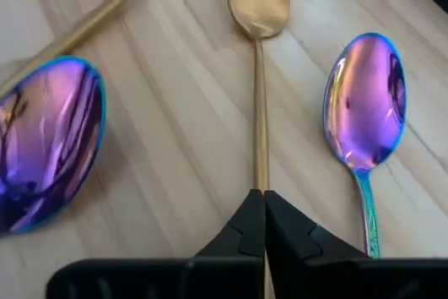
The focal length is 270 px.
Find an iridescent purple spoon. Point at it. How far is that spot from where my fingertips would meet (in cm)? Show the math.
Where the fingertips would meet: pixel (267, 199), depth ≈ 10.9 cm
Iridescent purple spoon: pixel (365, 97), depth ≈ 12.4 cm
Forward = object depth - fingertip depth = 12.4 - 10.9 = 1.5 cm
Right of the fingertips ≈ 4.6 cm
Down from the fingertips ≈ -4.4 cm
Total distance = sqrt(forward^2 + right^2 + down^2) = sqrt(1.5^2 + 4.6^2 + (-4.4)^2) = 6.5 cm
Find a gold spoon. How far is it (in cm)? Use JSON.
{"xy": [261, 15], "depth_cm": 15.7}
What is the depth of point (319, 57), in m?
0.156
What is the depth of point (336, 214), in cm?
11.9
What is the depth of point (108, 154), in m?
0.112
